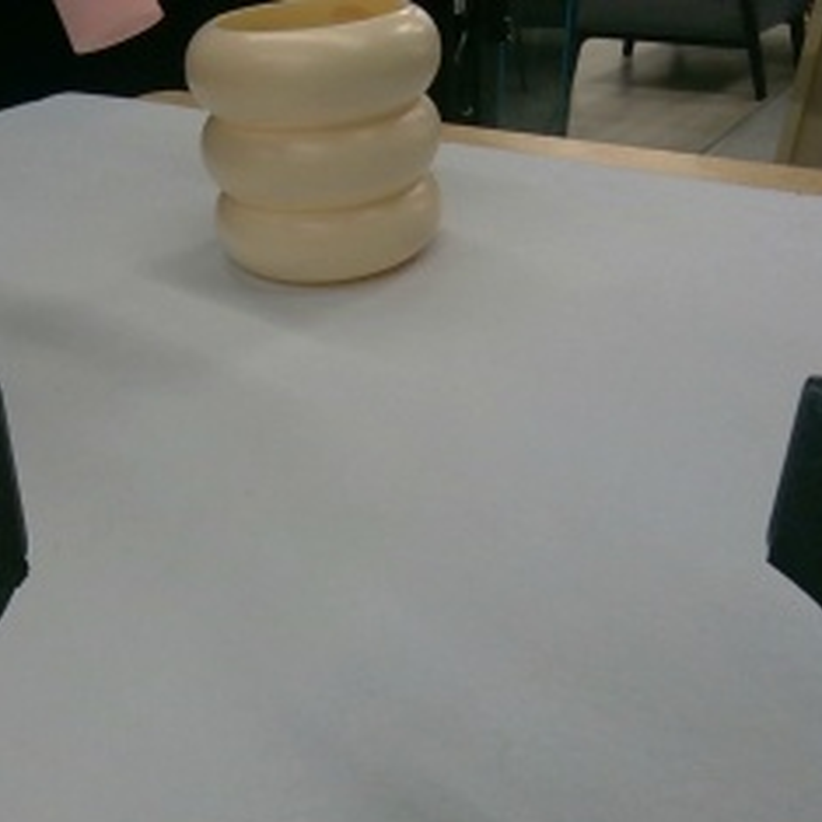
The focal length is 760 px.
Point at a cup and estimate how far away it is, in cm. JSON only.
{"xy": [320, 141], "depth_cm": 29.0}
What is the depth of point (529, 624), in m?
0.175
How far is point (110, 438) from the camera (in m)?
0.249
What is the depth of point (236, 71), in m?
0.280
